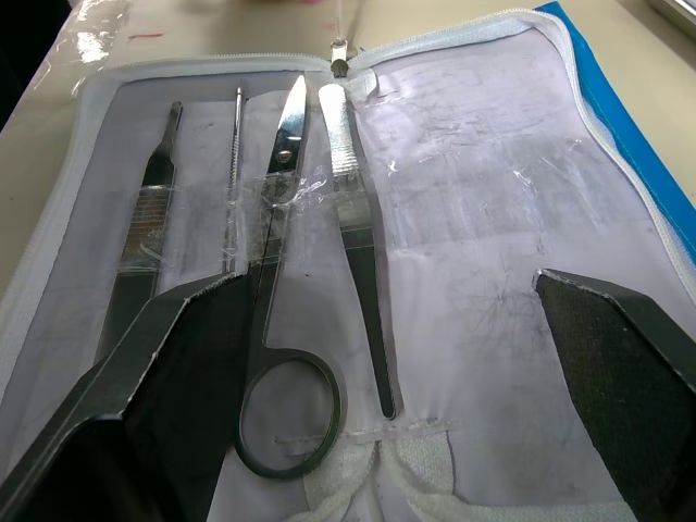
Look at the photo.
depth at point column 639, row 348 (centimetres): 6.4
point column 77, row 337 camera range (centimetres): 10.5
point column 545, row 295-to-point column 76, row 187 depth gap (centimetres): 3.5
